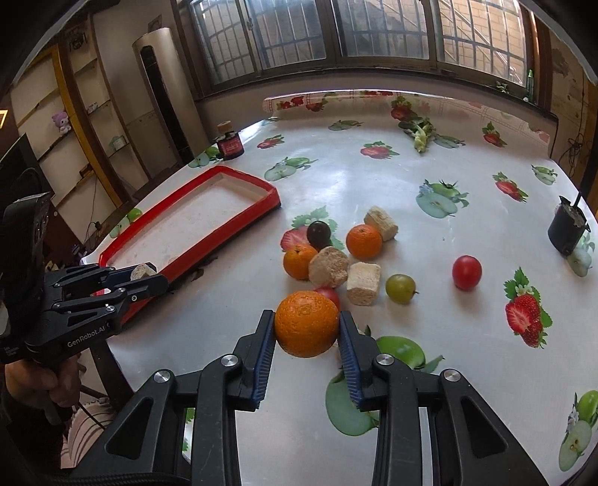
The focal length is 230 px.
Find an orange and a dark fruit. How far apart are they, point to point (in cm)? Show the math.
Orange: pixel (306, 319), depth ≈ 10.5 cm
Dark fruit: pixel (318, 231), depth ≈ 24.6 cm
Offset across the image ≈ 5.8 cm
Depth offset = 24.6 − 10.5 = 14.1 cm
Total distance = √(offset across the image² + depth offset²) = √(5.8² + 14.1²) = 15.2 cm
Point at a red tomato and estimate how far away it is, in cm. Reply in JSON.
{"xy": [466, 268], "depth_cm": 17.5}
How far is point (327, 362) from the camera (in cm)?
17.3
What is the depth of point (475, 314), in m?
0.17
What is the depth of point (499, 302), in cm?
16.6
